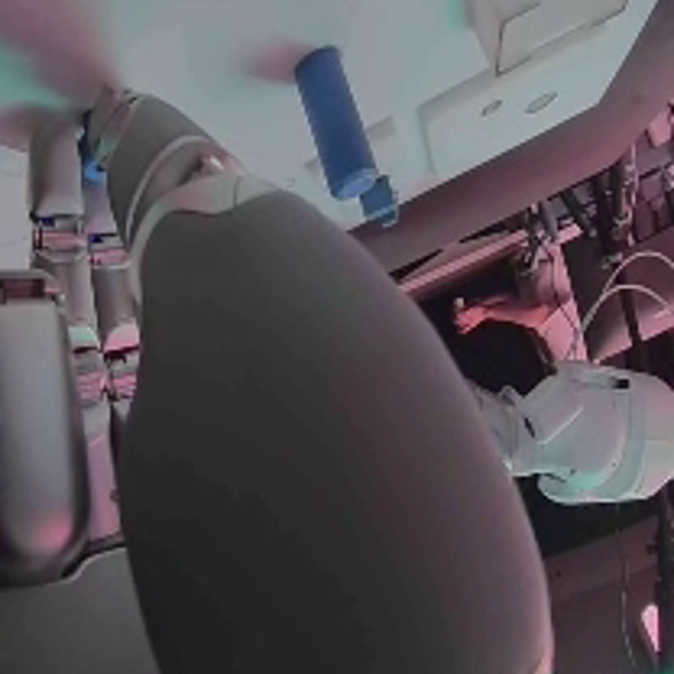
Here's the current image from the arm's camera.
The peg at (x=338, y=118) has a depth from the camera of 12.6 cm.
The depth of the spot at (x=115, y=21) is 9.1 cm.
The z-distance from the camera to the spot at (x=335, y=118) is 12.6 cm.
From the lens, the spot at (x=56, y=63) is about 9.2 cm away.
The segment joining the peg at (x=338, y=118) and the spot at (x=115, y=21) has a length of 6.8 cm.
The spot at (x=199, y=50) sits 11.8 cm from the camera.
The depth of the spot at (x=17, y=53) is 8.1 cm.
